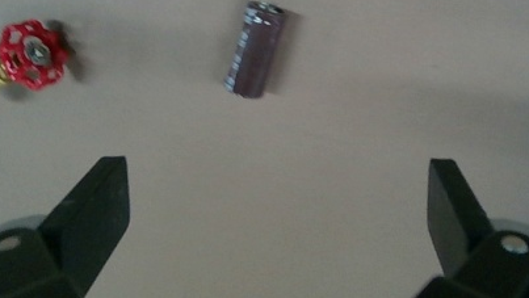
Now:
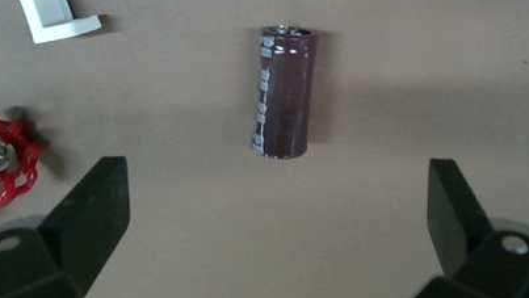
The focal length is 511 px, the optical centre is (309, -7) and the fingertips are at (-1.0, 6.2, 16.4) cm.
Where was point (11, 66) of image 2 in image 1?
out of view
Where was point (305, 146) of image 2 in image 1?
[262, 93]
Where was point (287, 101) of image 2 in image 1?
[256, 58]
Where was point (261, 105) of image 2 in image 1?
[237, 57]
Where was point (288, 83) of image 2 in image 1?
[259, 45]
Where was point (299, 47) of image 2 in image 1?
[273, 21]
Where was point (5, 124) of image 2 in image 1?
[46, 31]
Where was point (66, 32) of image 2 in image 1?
out of view
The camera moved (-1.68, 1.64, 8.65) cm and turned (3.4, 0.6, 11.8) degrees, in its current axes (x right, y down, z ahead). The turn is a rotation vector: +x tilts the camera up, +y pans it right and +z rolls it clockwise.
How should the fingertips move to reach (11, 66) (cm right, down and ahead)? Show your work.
Match in image 1: out of view, so can't triangulate
Depth by eye ≈ 29.1 cm
Right of the camera ≈ -17.2 cm
Down from the camera ≈ 4.2 cm
From the fingertips = (right, down, depth) − fingertips = (-17.2, 4.2, 29.1) − (-1.0, 6.2, 16.4) = (-16.2, -2.0, 12.7) cm
Between the fingers? no
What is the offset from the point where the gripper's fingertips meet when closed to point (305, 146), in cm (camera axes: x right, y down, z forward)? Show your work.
Match in image 1: (262, 93)
Lens distortion: small
Without the rotation = (262, 93) rotated by (-3.4, -0.6, -11.8) degrees = (281, 133)
Disparity in x = 281 − 305 = -24 px
Pixels from centre = 281 − 309 = -28 px
Depth = (focal length × move right − pixels from centre × move ahead) / disparity = (511 × (-1.68) − (-28) × 8.65) / (-24) = (-858.48 − (-242.2)) / (-24) = -616.28 / (-24) = 25.7 cm
Right of the camera = (x − centre x) × depth / focal length = (305 − 309) × 25.7 / 511 = -0.2 cm
Down from the camera = (y − centre y) × depth / focal length = (146 − (-7)) × 25.7 / 511 = 7.7 cm
From the fingertips = (right, down, depth) − fingertips = (-0.2, 7.7, 25.7) − (-1.0, 6.2, 16.4) = (0.8, 1.5, 9.3) cm
Between the fingers? no
